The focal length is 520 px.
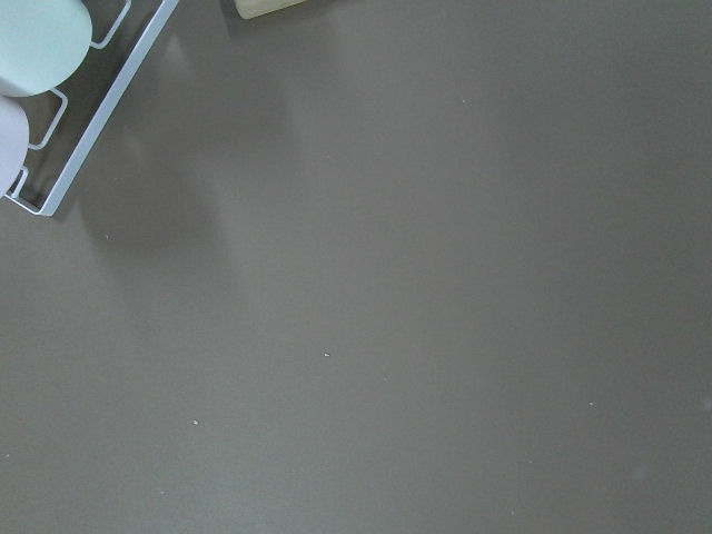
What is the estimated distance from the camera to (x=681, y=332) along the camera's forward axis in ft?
1.164

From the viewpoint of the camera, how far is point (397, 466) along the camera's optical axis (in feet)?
1.221

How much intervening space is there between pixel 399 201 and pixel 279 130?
0.335ft

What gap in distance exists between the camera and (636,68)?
1.168 feet

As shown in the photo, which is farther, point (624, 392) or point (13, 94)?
point (624, 392)

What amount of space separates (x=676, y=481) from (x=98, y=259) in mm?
445

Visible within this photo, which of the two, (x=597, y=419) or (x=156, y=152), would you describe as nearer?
(x=597, y=419)

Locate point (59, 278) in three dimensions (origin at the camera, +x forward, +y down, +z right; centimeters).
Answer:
(39.3, 0.7, -22.6)

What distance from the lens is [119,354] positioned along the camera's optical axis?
1.278ft

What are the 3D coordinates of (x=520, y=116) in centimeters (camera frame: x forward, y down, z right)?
(36.3, -10.8, 11.5)

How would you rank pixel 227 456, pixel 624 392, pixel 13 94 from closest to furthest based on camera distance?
pixel 13 94 < pixel 624 392 < pixel 227 456

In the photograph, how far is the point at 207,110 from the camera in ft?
1.254

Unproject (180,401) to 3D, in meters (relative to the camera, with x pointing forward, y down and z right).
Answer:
(0.386, 0.098, -0.131)

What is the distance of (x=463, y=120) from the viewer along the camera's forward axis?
366 mm

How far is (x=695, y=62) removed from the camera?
0.353 metres

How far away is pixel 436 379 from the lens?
0.369 meters

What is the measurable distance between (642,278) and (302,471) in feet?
0.908

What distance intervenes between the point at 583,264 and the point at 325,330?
0.187 metres

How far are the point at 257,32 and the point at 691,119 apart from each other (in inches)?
12.25

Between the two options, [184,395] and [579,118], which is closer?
[579,118]

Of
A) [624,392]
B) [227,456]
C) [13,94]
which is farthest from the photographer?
[227,456]

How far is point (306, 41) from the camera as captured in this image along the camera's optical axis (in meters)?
0.376

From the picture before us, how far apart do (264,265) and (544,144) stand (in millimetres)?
217
